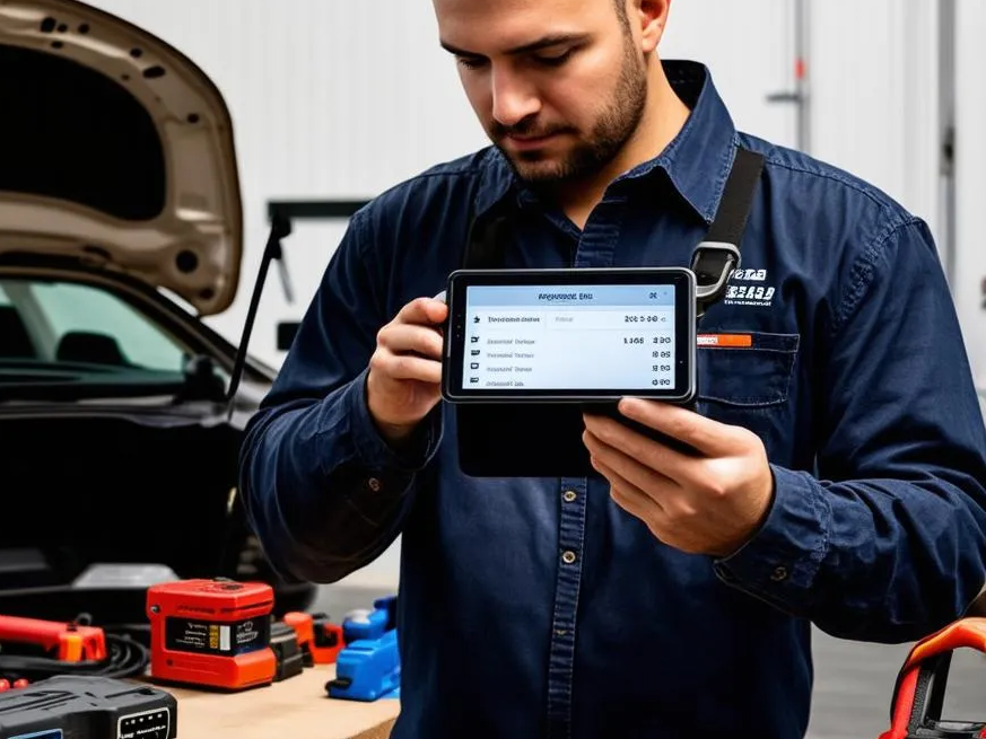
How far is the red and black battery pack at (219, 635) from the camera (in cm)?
211.7
